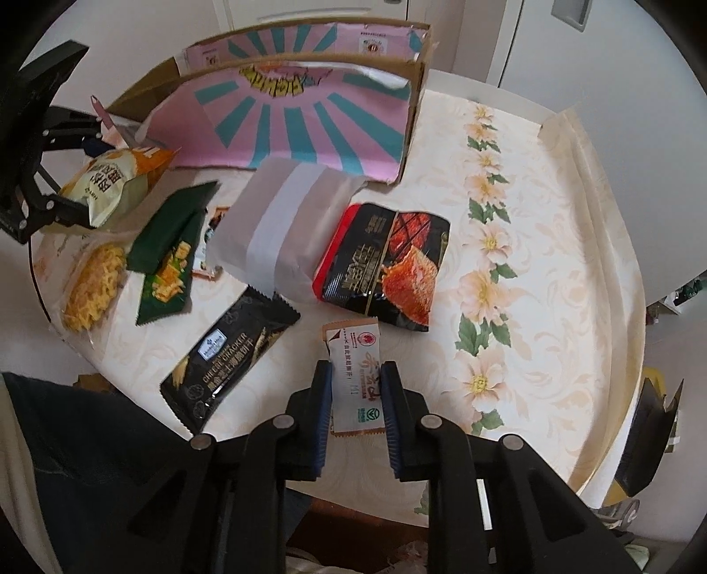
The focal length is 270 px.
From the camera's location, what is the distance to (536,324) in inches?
5.89

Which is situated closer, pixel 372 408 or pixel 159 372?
pixel 372 408

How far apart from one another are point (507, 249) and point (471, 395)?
4.20 inches

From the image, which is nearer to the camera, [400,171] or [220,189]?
[400,171]

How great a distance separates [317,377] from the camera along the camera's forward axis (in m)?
0.103

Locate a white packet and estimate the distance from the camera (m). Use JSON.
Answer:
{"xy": [287, 225], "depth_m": 0.139}

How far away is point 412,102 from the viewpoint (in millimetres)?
122

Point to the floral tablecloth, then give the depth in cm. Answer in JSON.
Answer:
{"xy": [530, 221], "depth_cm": 18.1}

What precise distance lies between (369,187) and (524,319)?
14.3 cm

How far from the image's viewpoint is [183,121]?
15.1 centimetres

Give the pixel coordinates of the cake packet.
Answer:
[106, 181]

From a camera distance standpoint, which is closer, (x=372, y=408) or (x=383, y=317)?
(x=372, y=408)

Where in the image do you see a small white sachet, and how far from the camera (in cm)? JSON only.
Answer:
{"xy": [356, 358], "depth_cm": 12.0}

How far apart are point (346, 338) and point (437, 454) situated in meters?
0.070

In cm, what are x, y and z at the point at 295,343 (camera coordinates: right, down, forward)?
(-3.3, 2.4, 14.8)

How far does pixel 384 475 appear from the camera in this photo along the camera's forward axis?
120mm

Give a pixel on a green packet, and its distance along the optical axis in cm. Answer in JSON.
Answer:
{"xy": [168, 256], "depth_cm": 16.2}

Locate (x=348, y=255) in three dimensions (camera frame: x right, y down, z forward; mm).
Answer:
(-3, -26, 153)

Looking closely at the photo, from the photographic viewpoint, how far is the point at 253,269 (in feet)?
0.464

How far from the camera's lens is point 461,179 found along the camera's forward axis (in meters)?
0.196

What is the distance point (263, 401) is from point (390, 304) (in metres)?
0.087

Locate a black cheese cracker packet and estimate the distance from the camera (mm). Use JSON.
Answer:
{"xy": [226, 358], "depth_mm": 136}

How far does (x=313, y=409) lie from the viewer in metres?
0.083
